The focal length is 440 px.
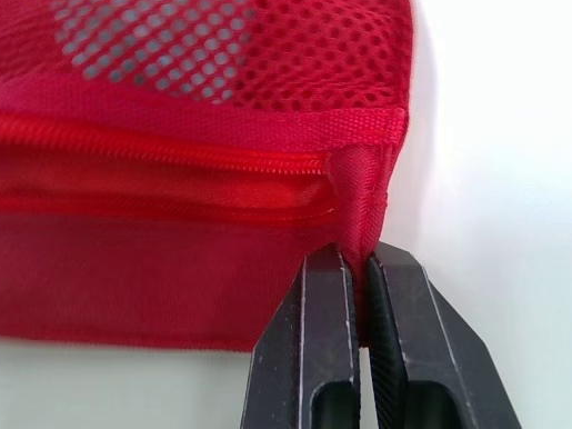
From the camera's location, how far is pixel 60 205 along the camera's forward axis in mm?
112

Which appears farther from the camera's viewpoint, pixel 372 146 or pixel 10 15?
pixel 10 15

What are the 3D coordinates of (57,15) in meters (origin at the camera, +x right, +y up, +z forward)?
(-0.055, 0.048, 0.108)

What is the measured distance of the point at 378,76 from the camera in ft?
0.354

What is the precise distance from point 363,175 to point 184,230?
1.94 inches

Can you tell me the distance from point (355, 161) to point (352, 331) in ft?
0.141

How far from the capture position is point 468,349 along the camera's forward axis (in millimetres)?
60

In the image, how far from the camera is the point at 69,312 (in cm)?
10.4

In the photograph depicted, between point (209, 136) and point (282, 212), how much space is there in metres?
0.026

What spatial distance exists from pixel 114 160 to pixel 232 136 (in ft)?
0.096

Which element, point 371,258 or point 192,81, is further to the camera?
point 192,81

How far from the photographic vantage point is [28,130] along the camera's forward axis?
0.101 m

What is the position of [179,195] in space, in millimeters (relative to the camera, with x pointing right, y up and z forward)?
(-27, 5, 111)

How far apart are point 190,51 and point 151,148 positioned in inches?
1.04

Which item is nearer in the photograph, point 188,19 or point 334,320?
point 334,320

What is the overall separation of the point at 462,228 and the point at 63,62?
10.8 cm

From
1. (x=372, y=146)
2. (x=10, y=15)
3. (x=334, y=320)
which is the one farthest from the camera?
(x=10, y=15)

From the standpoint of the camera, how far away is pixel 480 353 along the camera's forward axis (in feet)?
0.196

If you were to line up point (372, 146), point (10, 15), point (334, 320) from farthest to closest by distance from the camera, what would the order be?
1. point (10, 15)
2. point (372, 146)
3. point (334, 320)

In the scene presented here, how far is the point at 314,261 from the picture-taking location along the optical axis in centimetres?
8.0

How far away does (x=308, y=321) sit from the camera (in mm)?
65

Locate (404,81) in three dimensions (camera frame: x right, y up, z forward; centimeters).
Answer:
(3.0, 3.3, 10.8)

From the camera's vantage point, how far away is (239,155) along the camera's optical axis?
10.4 centimetres
